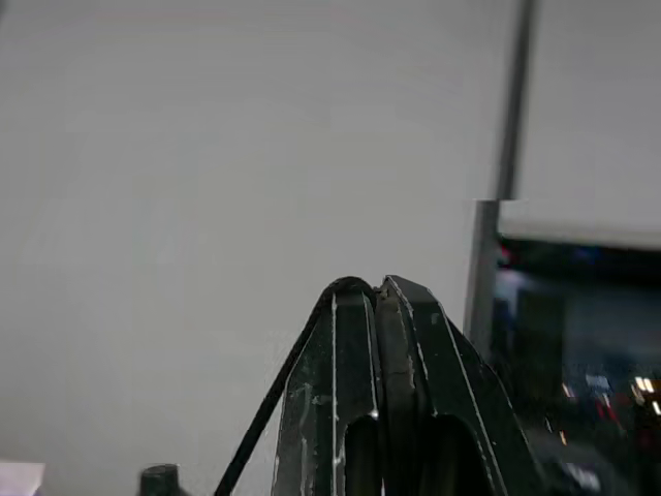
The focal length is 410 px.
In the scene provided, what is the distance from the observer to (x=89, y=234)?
0.853 metres

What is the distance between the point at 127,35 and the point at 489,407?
3.353 feet

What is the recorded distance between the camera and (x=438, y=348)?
69 mm

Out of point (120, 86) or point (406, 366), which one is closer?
point (406, 366)

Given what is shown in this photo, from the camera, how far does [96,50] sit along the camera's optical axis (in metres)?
0.856

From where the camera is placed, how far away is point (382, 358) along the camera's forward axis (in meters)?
0.070

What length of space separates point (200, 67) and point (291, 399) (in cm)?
90.4

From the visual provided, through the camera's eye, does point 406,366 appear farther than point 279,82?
No

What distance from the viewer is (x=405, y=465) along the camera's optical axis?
0.063 meters

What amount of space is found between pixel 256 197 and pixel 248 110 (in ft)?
0.596

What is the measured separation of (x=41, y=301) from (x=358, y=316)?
100.4 cm

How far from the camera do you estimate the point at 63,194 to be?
33.90 inches

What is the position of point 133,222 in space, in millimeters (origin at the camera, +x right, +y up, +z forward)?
(-401, 55, 843)

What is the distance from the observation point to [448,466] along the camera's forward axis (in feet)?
0.198

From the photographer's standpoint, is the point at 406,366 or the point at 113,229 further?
the point at 113,229

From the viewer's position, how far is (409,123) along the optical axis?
81.0cm

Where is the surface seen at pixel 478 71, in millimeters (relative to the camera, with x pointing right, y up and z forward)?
(303, 352, 803)

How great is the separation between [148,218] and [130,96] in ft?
0.860

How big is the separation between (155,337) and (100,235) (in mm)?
246

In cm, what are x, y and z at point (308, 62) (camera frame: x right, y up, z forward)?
(-3.7, 37.8, 82.1)

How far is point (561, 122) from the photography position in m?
0.796
